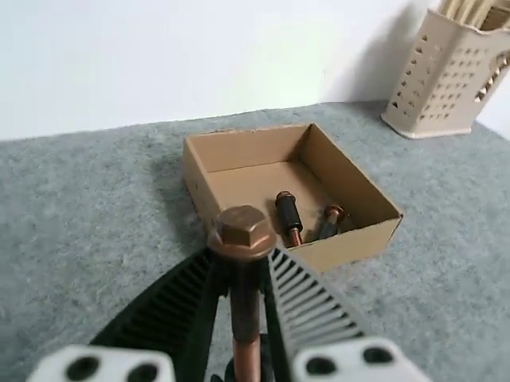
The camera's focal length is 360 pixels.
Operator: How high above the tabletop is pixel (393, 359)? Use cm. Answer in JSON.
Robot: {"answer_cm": 18.1}
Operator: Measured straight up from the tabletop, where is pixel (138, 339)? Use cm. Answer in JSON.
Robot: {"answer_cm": 16.4}
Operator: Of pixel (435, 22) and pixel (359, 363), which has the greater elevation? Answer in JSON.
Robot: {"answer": "pixel (359, 363)"}
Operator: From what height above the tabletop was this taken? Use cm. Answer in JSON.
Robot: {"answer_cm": 25.0}
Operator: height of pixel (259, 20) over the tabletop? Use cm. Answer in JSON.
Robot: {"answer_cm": 12.1}
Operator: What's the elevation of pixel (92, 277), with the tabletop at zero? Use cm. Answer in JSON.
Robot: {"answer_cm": 0.0}
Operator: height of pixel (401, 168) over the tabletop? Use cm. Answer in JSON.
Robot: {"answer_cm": 0.0}
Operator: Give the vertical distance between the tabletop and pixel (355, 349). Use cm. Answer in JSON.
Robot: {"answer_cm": 17.9}
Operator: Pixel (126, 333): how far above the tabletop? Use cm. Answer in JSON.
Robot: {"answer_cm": 16.4}
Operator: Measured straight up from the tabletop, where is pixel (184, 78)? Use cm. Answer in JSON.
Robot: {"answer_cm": 5.4}
